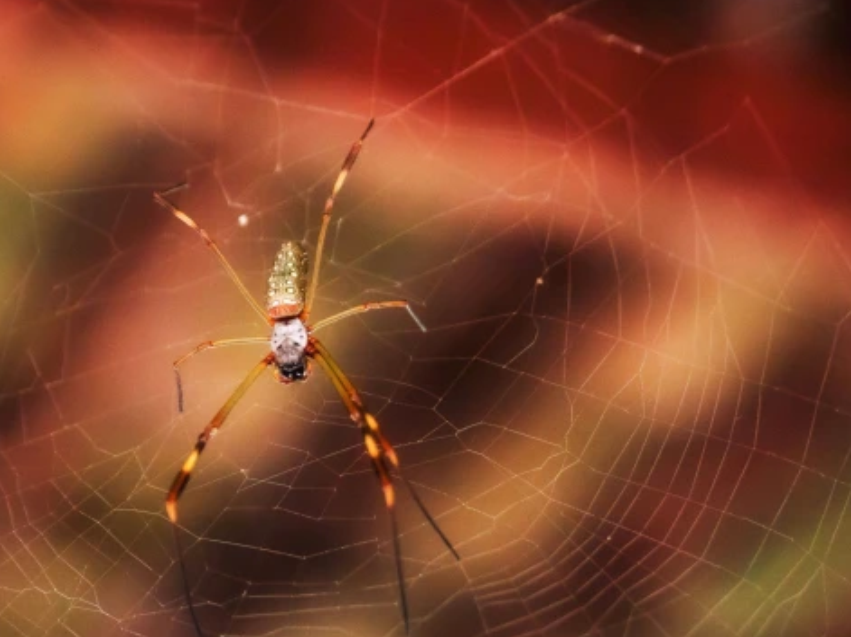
Measure the width of the spider at 293,369 from the image.
Measured across, the spider at 293,369 comes to 0.044 m.

Please tell me the depth of the spider at 293,369 as seen from the camera.
The estimated depth of the spider at 293,369 from the camera is 0.179 m.

Length of the spider at 293,369 (longest side)?
End to end, the spider at 293,369 spans about 0.090 m.

